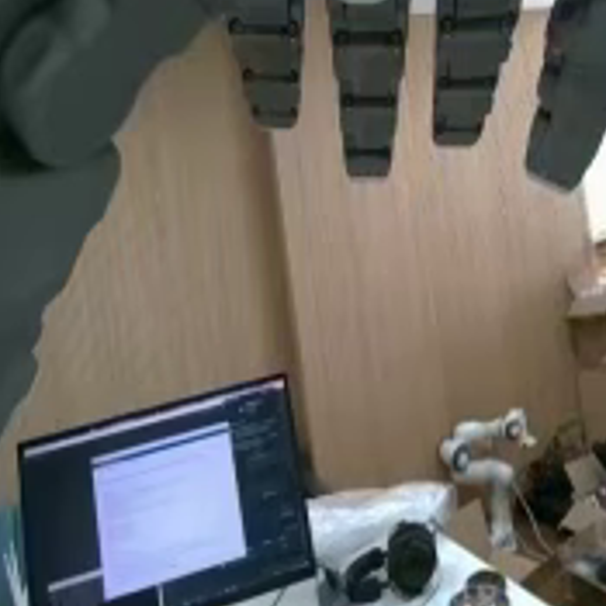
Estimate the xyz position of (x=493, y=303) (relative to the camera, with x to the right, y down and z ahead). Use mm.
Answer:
(1240, -1, 3007)

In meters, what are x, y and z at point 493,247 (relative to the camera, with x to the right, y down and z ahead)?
(1.252, -0.275, 3.045)

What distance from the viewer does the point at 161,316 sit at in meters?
2.571

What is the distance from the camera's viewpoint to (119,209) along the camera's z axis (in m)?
2.561

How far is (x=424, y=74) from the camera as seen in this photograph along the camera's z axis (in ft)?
9.868

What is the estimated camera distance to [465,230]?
2.999m

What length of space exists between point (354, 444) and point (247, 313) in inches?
31.80

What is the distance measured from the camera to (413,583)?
3.203ft

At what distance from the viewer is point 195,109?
2.688 metres

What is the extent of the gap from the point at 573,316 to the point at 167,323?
102.94 inches

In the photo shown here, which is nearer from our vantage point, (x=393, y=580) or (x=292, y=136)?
(x=393, y=580)

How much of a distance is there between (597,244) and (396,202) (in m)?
1.593

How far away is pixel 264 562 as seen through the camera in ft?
3.134

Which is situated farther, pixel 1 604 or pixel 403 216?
pixel 403 216

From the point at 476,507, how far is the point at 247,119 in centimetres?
197.3

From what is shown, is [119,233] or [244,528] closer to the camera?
[244,528]

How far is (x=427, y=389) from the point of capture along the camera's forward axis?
8.877 feet

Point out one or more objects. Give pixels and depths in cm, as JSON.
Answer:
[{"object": "monitor", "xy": [171, 517], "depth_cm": 95.5}]
